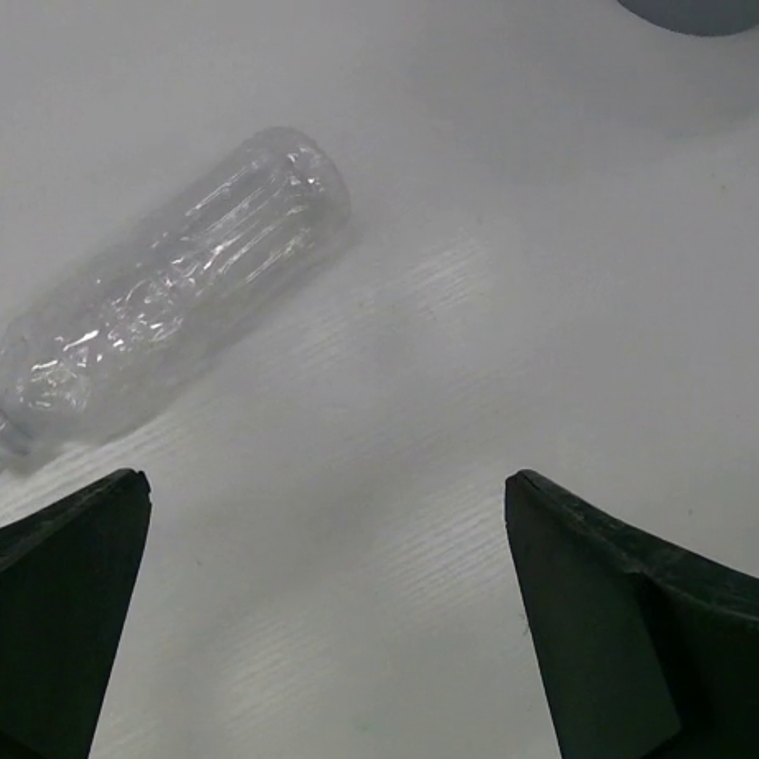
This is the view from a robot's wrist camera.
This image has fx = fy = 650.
(1) Is the bottle @ x=89, y=363 found on the right side of the jaws from the camera's view? True or false?
Solution: False.
(2) how much further forward from the jaw tips to the bottle @ x=89, y=363
A rough figure will do.
Solution: 100 mm.
